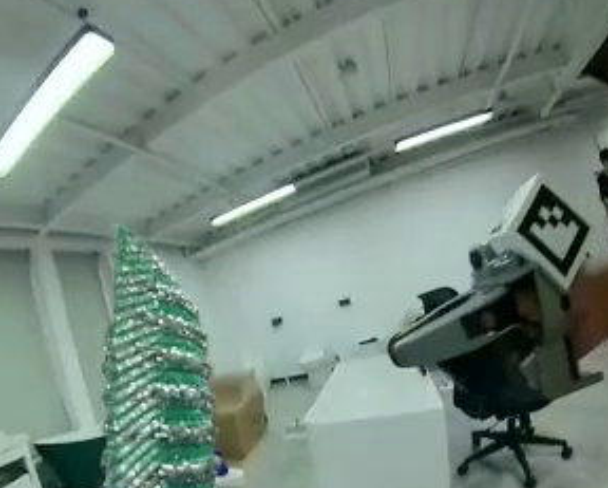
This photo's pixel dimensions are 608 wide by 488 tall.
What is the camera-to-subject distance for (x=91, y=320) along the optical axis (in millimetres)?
2989

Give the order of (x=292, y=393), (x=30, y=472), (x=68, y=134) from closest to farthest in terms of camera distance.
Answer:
1. (x=30, y=472)
2. (x=68, y=134)
3. (x=292, y=393)

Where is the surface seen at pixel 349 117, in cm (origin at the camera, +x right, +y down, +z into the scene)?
(51.4, -131.2, 357.5)

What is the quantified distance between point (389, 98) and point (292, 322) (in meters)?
3.359

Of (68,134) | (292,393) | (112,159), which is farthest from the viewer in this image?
(292,393)

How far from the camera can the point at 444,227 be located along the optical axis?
15.776 feet

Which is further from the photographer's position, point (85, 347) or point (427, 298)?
point (85, 347)

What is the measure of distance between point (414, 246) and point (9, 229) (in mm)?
5103

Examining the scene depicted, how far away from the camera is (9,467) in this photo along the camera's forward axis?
111.9 cm

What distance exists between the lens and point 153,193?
3.464 metres

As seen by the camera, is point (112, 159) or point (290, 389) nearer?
point (112, 159)

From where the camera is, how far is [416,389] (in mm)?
1883

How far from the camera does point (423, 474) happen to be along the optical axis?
153.5 cm

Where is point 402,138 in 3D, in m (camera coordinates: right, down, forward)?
(1.087, -1.140, 3.756)

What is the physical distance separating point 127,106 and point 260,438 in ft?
10.420

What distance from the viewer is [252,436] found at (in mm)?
2653

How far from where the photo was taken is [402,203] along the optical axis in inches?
195.92

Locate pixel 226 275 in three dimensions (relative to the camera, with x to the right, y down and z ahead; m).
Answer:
(-1.290, 0.522, 5.456)

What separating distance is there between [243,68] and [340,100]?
1.332m

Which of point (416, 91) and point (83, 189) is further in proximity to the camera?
point (416, 91)

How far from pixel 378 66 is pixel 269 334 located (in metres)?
3.967

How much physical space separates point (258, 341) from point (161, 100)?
159.65 inches

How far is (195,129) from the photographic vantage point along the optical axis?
2.725 meters
